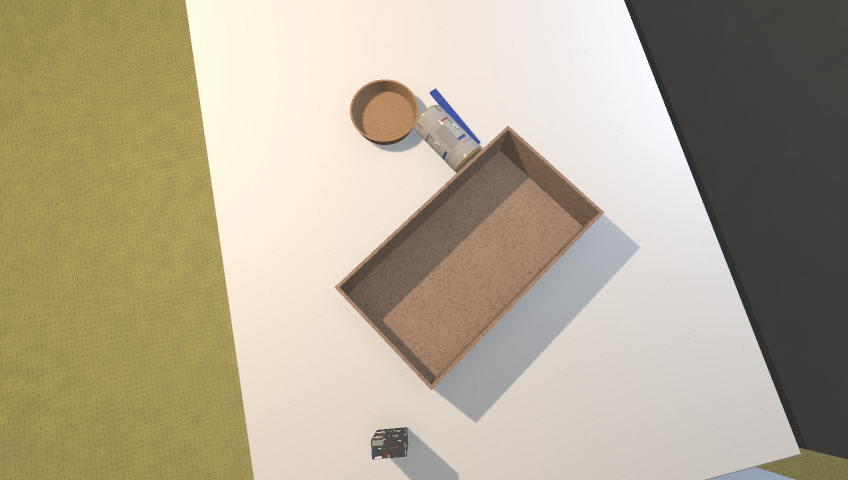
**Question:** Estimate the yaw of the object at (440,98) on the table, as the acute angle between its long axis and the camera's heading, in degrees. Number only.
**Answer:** 39

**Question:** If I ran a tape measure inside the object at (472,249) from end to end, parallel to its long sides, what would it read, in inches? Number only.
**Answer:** 16

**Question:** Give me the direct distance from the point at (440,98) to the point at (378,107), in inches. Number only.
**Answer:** 5

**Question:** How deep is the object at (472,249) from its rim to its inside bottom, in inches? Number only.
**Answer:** 4

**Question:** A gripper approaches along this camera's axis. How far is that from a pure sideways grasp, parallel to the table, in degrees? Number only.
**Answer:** 76

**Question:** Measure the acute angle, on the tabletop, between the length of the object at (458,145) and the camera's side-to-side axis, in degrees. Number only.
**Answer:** 48

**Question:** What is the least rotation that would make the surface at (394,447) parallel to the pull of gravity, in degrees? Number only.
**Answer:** 90

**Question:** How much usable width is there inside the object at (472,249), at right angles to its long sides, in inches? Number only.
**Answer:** 8

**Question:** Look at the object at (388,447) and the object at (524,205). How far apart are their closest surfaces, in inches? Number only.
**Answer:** 3

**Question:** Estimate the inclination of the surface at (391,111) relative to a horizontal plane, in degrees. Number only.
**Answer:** 0

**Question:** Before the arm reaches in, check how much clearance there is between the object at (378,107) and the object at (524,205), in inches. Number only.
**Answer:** 5

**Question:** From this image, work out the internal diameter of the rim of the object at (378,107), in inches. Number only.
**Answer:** 5

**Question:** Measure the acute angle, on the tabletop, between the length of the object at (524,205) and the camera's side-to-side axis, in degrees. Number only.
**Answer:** 44

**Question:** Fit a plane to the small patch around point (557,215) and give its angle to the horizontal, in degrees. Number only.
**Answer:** 0

